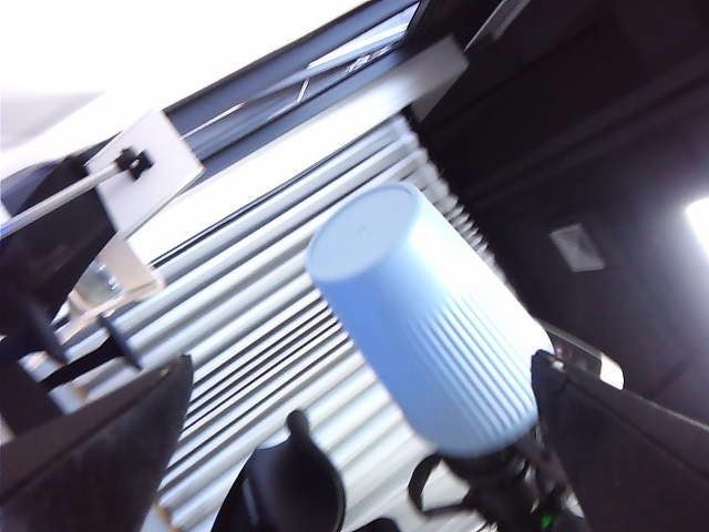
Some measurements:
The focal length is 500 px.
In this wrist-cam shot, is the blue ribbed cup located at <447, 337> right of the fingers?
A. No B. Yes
B. Yes

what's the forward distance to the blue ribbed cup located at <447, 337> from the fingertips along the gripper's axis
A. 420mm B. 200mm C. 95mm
C. 95mm

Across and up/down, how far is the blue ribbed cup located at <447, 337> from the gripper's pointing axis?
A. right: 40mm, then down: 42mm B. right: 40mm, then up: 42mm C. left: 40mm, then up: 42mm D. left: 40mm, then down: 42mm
A. right: 40mm, then down: 42mm

